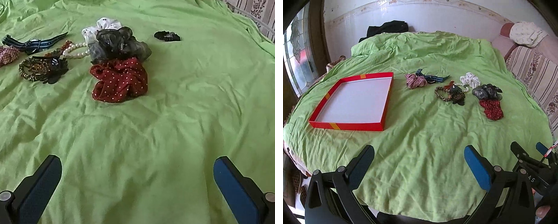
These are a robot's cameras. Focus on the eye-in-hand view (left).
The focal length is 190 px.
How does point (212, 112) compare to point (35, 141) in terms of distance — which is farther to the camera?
point (212, 112)

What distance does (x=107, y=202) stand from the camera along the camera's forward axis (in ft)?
0.48

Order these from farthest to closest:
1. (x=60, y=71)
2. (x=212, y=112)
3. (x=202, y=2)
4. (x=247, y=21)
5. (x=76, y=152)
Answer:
(x=202, y=2) > (x=247, y=21) > (x=60, y=71) > (x=212, y=112) > (x=76, y=152)

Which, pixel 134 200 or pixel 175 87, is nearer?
pixel 134 200

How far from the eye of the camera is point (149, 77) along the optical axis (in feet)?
0.92

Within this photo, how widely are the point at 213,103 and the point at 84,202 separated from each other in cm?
19.3

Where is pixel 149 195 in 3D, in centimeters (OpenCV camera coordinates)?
(1.0, 7.4, 15.1)

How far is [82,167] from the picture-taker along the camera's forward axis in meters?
0.17

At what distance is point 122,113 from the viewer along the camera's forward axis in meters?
0.22

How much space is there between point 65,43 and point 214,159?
0.37 metres

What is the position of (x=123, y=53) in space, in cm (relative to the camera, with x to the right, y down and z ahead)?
(-2.0, -8.3, 25.5)

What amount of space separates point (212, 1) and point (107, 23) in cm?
40.6

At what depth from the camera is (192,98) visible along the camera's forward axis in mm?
247

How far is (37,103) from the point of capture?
9.12 inches

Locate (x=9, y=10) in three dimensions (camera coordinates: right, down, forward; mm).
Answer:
(-485, -373, 489)

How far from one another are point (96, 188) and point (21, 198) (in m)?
0.10

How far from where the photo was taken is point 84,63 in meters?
0.31

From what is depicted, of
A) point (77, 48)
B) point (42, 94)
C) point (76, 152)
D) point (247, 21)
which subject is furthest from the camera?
point (247, 21)

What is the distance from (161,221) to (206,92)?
189 millimetres

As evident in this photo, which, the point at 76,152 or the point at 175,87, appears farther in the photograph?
the point at 175,87

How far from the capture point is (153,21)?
44.8 centimetres

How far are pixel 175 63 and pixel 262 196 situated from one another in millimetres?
272

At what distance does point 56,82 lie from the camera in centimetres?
26.7
